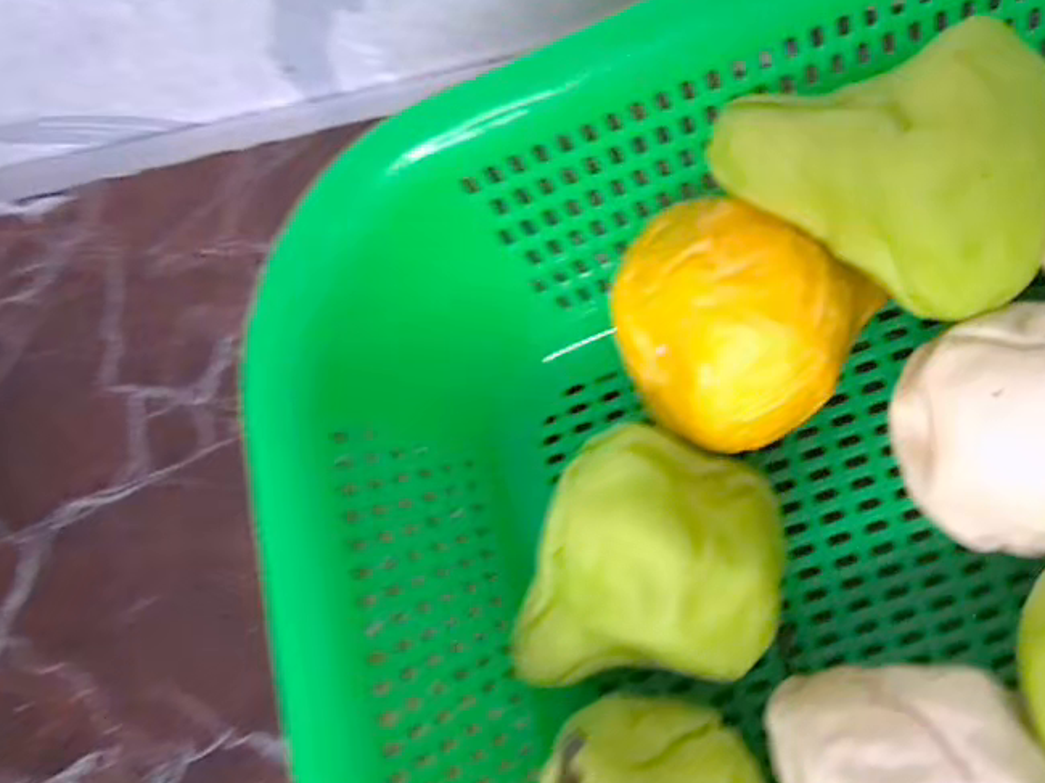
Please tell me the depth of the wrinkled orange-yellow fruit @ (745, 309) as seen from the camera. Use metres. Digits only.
0.286
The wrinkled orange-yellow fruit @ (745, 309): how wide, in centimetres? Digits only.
6.7
